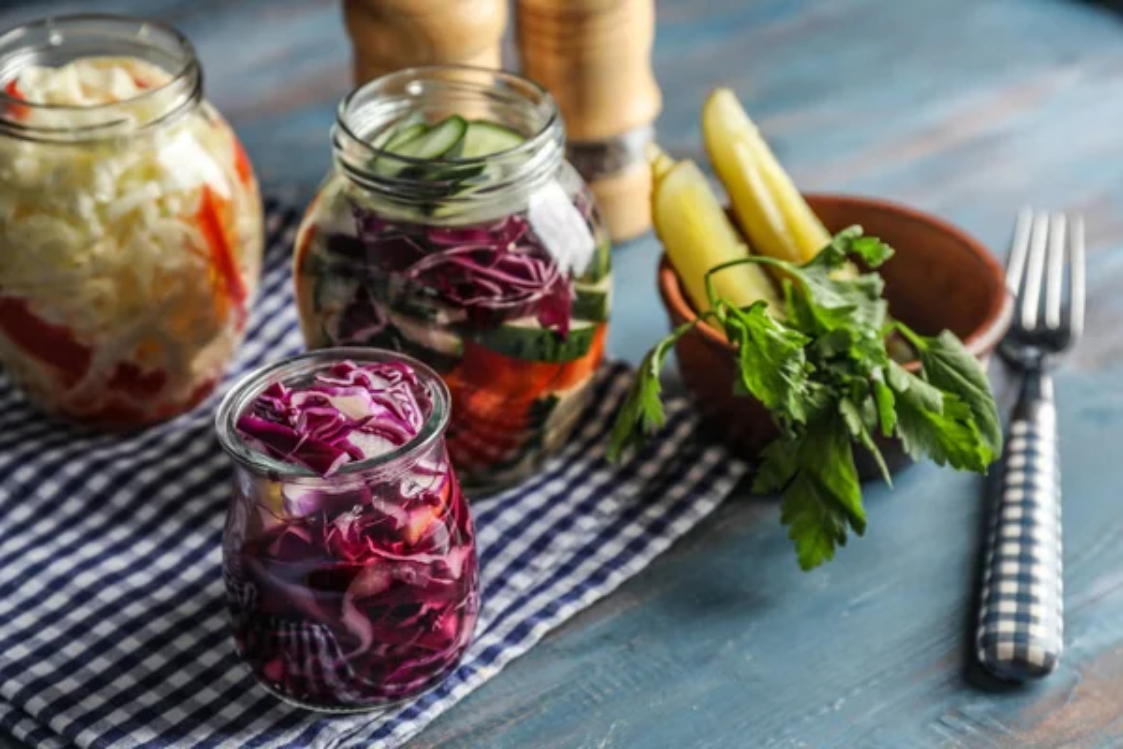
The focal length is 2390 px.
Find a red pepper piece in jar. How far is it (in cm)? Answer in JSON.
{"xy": [221, 248], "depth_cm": 85.6}
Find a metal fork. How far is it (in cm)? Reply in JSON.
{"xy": [1032, 457], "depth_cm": 82.1}
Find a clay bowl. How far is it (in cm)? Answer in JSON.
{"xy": [914, 296], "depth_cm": 86.9}
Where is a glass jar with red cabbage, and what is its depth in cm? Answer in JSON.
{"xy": [463, 255], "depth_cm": 78.4}
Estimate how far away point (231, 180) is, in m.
0.862
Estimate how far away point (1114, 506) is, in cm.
82.3
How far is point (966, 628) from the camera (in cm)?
77.6
